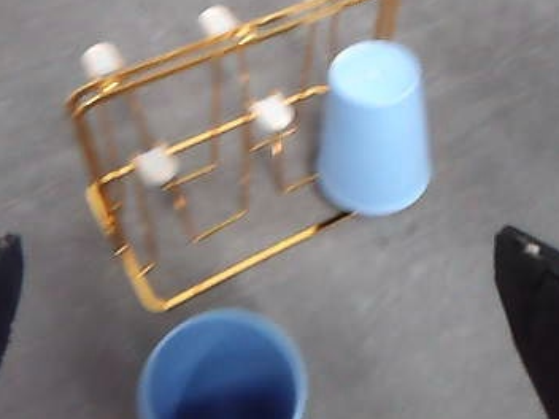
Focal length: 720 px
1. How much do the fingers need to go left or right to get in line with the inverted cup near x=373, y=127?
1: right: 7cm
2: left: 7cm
1: right: 7cm
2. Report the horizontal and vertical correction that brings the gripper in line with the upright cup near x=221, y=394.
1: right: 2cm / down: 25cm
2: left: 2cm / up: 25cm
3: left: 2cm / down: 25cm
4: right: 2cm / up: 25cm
3: left: 2cm / down: 25cm
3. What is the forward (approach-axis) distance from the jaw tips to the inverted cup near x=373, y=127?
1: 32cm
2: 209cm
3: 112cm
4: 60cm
1: 32cm
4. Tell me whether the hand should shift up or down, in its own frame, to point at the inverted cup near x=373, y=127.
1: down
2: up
1: down
